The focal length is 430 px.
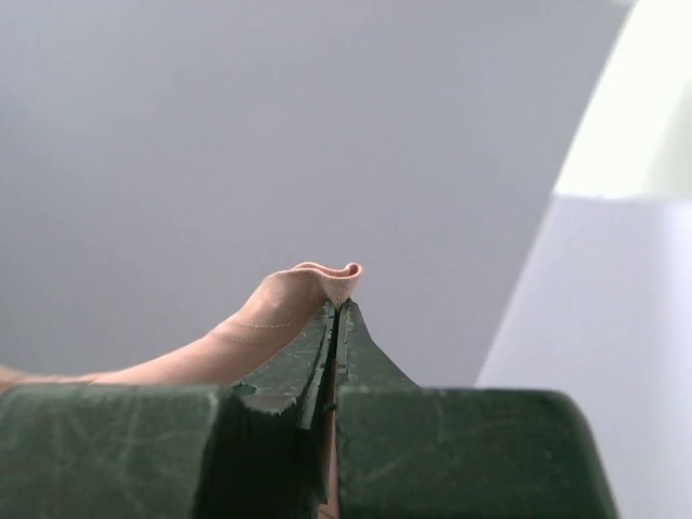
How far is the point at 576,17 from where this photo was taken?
705mm

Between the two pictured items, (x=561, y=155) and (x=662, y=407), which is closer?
(x=662, y=407)

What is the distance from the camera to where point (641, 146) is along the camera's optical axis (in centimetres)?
101.9

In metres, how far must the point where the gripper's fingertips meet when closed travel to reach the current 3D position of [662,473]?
0.627

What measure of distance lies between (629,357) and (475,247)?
297 millimetres

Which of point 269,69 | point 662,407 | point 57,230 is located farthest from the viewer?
point 57,230

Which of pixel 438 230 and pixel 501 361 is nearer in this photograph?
pixel 438 230

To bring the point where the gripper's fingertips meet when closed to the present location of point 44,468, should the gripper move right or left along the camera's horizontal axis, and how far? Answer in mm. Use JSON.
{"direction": "left", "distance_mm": 17}

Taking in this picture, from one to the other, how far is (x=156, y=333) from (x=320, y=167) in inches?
17.68

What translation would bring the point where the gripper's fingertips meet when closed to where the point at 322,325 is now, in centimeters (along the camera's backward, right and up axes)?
(3.3, -0.3, 0.0)

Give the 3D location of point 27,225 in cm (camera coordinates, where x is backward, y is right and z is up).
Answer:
(-78.1, -60.7, 5.9)

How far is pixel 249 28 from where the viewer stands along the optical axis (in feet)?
2.362

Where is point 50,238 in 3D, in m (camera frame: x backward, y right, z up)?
(-0.785, -0.567, 0.035)

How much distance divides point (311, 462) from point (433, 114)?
74.7cm

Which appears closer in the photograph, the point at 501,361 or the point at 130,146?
the point at 130,146

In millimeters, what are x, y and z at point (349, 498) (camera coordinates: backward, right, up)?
(-29, 0, -17)

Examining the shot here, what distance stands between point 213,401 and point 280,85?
775 mm

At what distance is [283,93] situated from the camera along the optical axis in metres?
0.737

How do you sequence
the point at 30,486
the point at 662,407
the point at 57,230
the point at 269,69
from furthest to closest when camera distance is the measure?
1. the point at 57,230
2. the point at 269,69
3. the point at 662,407
4. the point at 30,486

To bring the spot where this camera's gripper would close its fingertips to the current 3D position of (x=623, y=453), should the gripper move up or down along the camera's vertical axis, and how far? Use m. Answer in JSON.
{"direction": "down", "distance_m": 0.251}

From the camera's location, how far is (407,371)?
0.830 meters

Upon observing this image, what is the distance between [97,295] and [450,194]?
2.259 feet

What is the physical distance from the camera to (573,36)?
2.334 feet

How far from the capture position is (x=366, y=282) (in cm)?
79.8

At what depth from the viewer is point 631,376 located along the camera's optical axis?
0.607 meters

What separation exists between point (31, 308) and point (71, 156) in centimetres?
30.9

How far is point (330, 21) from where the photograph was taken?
0.717m
